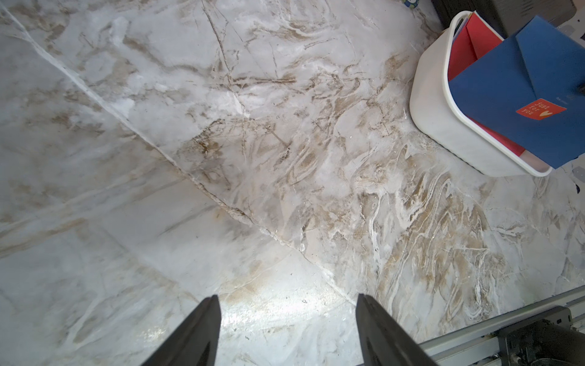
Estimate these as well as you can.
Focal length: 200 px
* **depth at the navy envelope at 521,95:** 0.26m
* **the red envelope at 468,44 observed depth:** 0.27m
* **the white storage box at 433,104 camera distance:** 0.27m
* **the spot at 175,234 distance from lens:** 0.20m
* **camera depth of the spot at 415,248:** 0.29m
* **sensor-to-spot at 260,113 distance:** 0.24m
* **the spot at 285,313 depth (from camera):** 0.22m
